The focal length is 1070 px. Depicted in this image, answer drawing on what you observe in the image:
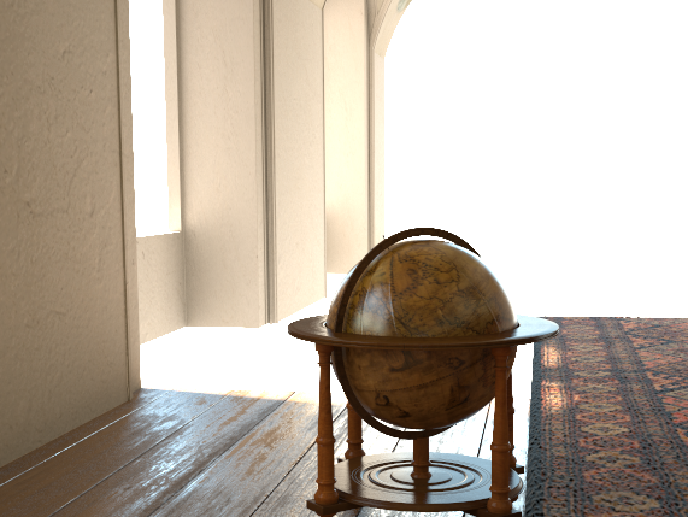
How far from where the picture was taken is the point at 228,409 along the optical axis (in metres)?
7.90

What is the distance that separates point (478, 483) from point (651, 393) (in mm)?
3705

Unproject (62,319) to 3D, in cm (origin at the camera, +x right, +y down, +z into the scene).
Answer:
(-189, 41, 709)

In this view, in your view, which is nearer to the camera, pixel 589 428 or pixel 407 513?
pixel 407 513

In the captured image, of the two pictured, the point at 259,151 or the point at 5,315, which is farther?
the point at 259,151

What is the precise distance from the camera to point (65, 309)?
7.15 meters

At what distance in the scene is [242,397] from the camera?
8.35 m

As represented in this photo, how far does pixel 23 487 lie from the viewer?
5.81 meters

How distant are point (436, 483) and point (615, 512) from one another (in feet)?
3.10

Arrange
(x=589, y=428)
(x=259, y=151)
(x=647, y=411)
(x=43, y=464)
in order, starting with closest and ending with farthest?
(x=43, y=464) < (x=589, y=428) < (x=647, y=411) < (x=259, y=151)

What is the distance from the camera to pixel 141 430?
719 centimetres

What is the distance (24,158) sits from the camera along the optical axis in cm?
659

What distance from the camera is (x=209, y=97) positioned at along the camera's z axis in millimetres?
12451

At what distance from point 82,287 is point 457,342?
3733mm

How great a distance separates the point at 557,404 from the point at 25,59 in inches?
174

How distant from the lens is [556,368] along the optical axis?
31.0 feet

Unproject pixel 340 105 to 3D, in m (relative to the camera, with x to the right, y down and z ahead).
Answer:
(-0.07, -2.84, 20.13)

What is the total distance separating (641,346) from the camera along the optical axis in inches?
421

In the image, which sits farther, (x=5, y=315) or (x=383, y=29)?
(x=383, y=29)

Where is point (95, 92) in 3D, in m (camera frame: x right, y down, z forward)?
(-1.78, -1.19, 7.68)

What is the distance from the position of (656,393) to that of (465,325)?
411 centimetres

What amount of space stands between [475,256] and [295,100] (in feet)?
30.5

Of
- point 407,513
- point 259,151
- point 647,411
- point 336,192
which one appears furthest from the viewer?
point 336,192
